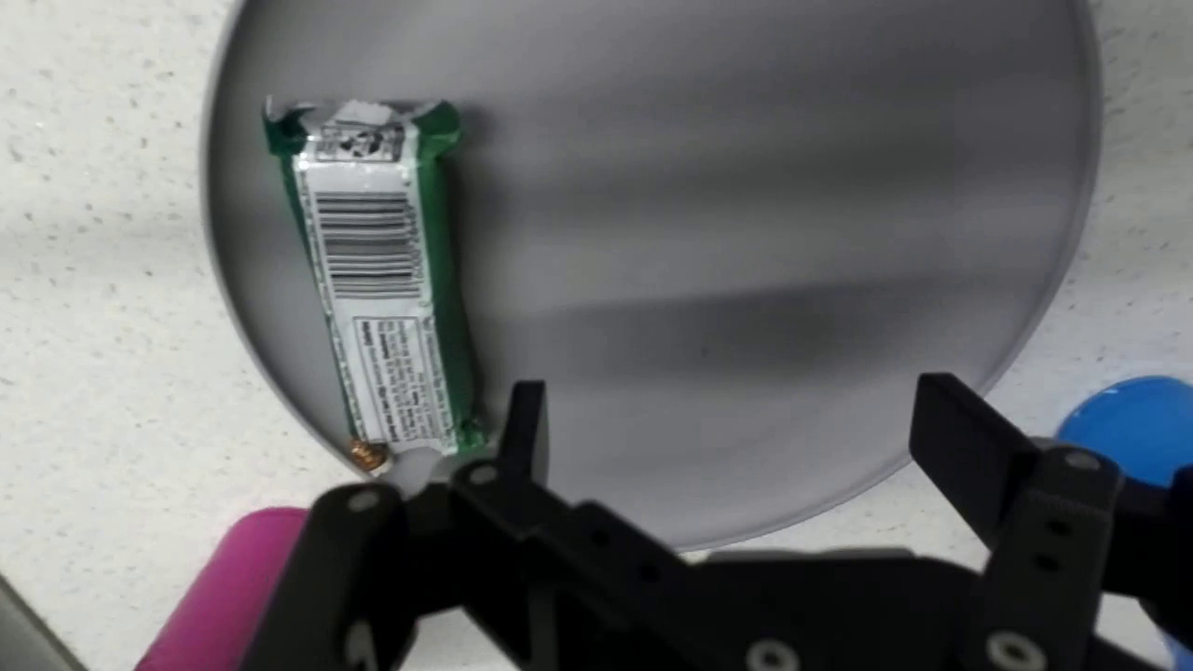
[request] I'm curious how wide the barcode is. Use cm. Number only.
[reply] 2.6
